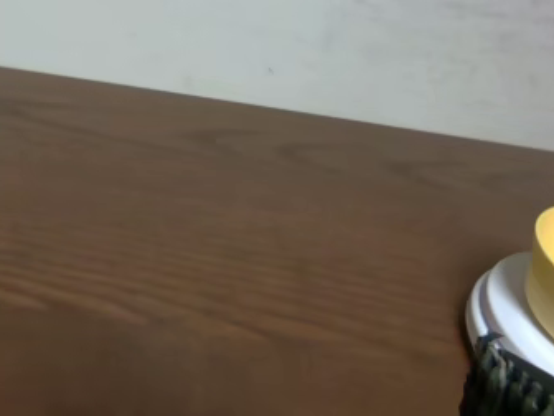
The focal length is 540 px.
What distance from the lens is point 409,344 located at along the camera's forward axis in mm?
342

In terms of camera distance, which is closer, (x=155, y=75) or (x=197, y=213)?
(x=197, y=213)

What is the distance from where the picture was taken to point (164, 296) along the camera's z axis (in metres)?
0.332

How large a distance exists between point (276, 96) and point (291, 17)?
0.089 metres

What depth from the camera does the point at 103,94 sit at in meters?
0.558

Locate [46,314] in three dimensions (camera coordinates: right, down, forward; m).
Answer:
(-0.133, 0.062, 0.299)

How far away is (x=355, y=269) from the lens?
1.286ft

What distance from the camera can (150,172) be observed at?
446 millimetres

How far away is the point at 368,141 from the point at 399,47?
4.16 inches

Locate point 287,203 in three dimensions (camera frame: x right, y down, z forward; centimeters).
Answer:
(0.8, -0.4, 44.8)

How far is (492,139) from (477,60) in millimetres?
101

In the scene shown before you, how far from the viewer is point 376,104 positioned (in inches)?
24.26

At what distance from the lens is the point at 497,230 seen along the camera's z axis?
0.478 meters

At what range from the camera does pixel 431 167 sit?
0.556 meters

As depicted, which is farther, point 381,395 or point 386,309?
point 386,309

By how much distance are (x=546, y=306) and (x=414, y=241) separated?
0.444 feet

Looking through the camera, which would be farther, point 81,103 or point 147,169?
point 81,103

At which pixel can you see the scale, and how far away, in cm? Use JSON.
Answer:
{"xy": [498, 302], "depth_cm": 33.4}
